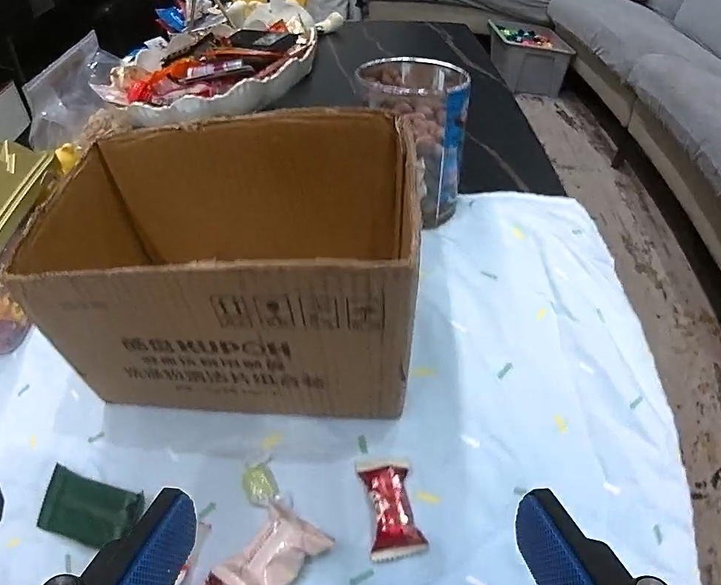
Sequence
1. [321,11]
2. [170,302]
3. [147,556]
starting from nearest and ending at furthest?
[147,556] → [170,302] → [321,11]

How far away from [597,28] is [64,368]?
1.565 metres

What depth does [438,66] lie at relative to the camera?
38.8 cm

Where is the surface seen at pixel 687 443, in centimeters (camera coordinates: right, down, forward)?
(61.9, 25.5, 66.1)

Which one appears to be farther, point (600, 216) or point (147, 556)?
point (600, 216)

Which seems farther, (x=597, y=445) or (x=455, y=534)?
(x=597, y=445)

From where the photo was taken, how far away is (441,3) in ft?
5.095

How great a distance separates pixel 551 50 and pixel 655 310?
104.5cm

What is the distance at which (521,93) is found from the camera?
5.034ft

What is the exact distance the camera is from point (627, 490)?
0.255m

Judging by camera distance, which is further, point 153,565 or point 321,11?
point 321,11

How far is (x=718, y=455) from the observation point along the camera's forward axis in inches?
25.03

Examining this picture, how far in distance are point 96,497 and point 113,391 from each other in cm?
7.9

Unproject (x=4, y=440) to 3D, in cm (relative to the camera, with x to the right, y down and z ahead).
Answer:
(-31.3, 11.4, 29.3)

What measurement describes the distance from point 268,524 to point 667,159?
118.0cm

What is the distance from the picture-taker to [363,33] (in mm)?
855

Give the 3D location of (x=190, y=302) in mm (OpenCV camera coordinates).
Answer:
(-81, 3, 209)

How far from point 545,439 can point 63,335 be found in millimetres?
326

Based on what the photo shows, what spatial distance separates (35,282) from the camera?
20.1cm

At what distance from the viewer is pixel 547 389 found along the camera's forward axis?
31.2cm

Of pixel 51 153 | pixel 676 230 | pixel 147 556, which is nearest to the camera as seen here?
pixel 147 556

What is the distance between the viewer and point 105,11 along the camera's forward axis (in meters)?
1.442

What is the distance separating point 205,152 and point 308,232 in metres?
0.105
